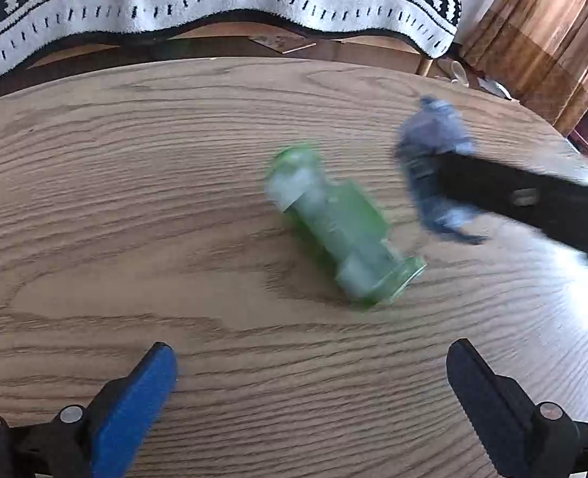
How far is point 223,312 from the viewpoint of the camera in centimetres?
13.3

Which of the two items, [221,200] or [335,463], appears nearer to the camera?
[335,463]

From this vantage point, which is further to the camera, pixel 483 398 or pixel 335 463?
pixel 335 463

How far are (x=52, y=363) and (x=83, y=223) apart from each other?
0.228 feet

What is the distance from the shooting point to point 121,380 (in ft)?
0.27

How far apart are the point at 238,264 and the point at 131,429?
0.09 m

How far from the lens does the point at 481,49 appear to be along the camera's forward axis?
1.57 meters

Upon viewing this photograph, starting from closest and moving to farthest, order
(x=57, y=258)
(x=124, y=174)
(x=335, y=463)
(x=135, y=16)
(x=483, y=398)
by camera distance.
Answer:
1. (x=483, y=398)
2. (x=335, y=463)
3. (x=57, y=258)
4. (x=124, y=174)
5. (x=135, y=16)

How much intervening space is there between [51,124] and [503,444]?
28.0 centimetres

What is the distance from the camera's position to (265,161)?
18.6cm

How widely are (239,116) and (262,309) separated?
13.1 cm

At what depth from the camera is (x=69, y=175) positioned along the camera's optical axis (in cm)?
15.5

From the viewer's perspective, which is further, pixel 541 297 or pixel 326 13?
pixel 326 13

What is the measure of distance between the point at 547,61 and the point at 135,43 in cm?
203.2

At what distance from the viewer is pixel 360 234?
0.13 meters

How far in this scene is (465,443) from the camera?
115 mm

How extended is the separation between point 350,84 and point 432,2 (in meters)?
0.78

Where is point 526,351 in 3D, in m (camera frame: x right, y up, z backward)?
(0.132, -0.064, -0.148)

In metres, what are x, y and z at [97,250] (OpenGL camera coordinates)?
(-0.091, -0.004, -0.135)

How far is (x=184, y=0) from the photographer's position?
54.1cm

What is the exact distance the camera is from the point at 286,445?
0.351 ft

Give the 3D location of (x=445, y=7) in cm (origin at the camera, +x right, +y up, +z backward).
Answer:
(42.9, 68.3, -72.1)

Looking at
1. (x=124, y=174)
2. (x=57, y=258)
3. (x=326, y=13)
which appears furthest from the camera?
(x=326, y=13)
